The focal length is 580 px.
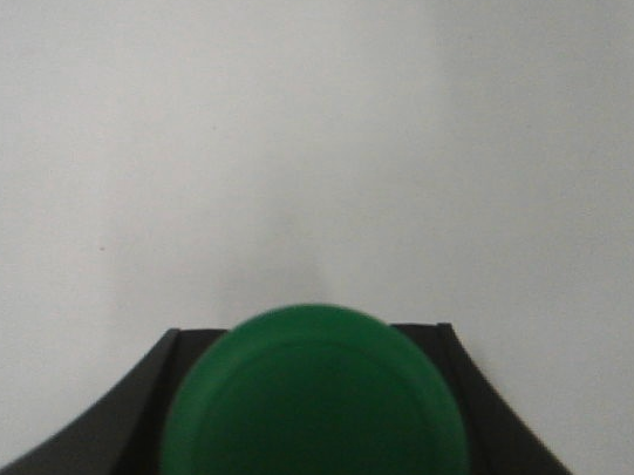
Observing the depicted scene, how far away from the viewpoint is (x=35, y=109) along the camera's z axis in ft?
0.537

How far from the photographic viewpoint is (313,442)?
0.077 meters

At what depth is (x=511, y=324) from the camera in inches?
6.07

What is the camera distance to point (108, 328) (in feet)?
0.503

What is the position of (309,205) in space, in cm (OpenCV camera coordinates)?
(-0.2, -0.9, 16.0)

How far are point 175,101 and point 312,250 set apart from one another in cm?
5.8

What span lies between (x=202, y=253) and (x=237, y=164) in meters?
0.027

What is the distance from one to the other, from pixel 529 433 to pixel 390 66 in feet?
0.368

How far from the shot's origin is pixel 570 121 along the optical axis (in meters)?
0.164

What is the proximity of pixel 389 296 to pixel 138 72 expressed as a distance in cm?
9.6

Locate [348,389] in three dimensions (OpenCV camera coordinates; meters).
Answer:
(0.004, 0.021, 0.081)

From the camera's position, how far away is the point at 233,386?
0.080 metres

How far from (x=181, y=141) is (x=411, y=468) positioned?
115mm

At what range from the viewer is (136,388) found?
0.094 meters

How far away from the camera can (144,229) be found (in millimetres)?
158

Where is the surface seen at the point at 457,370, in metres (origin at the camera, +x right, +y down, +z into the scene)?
(0.025, 0.023, 0.104)

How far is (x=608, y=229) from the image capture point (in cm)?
15.9

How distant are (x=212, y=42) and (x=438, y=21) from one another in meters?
0.066
